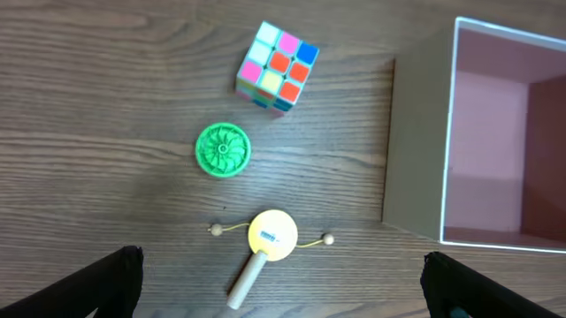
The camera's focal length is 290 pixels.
How much does the wrist need to advance for the fingertips to be even with the handle @ (239, 292)? Roughly is fine.
Answer: 12 centimetres
Give the two-axis move, ignoring depth, that centers the gripper on the handle @ (239, 292). Roughly is fine.
Answer: 4 centimetres left, then 16 centimetres down
In 3D, how far are the fingertips from the colour cube @ (278, 63)? Roughly is fine.
Answer: 19 centimetres
The green disc @ (223, 148) is on the left or the right of the end effector?
Answer: left
Please estimate how far the green disc @ (223, 148) lies ahead of the gripper tips along its pointing axis. Roughly is fine.
Answer: 17 centimetres
